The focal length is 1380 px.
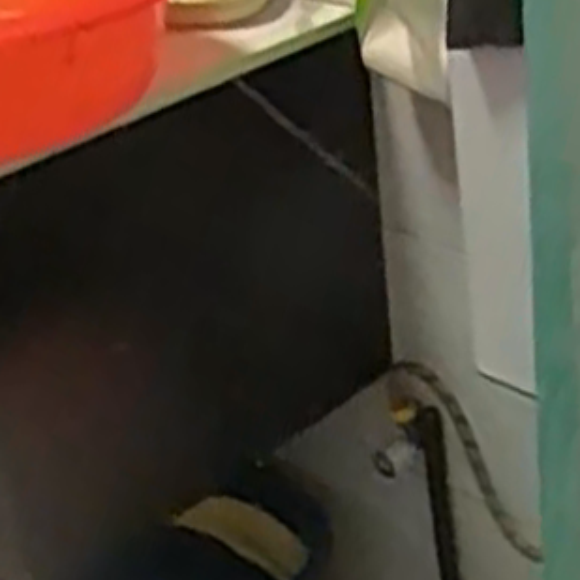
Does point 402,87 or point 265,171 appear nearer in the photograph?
point 402,87

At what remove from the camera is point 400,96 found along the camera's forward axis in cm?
108.2

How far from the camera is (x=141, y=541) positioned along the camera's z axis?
4.658 feet

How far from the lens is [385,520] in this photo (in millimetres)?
1342

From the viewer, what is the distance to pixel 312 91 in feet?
3.687

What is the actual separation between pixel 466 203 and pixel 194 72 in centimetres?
23.9

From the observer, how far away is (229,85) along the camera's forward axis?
1.096 m

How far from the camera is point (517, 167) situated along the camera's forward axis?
0.990 m

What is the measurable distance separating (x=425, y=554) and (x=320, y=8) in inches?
21.66

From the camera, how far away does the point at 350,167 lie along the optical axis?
1185 mm

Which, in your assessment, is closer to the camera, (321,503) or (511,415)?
(511,415)

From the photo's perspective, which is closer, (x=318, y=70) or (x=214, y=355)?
(x=318, y=70)

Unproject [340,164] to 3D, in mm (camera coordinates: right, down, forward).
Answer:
(43, -107, 1178)

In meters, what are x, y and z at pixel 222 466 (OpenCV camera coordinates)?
(-0.065, 0.173, 1.405)

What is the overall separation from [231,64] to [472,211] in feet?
0.729

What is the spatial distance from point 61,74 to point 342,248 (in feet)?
1.277

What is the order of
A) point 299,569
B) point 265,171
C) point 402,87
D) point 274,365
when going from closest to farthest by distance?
1. point 402,87
2. point 265,171
3. point 274,365
4. point 299,569

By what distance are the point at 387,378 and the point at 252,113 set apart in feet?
0.922

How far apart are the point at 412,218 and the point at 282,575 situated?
0.455 metres

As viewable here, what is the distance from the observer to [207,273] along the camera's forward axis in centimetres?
125.4

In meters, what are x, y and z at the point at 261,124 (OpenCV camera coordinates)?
(-0.024, -0.137, 1.145)

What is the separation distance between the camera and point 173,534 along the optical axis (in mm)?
1443

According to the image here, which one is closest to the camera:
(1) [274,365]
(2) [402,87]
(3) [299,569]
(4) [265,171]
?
(2) [402,87]
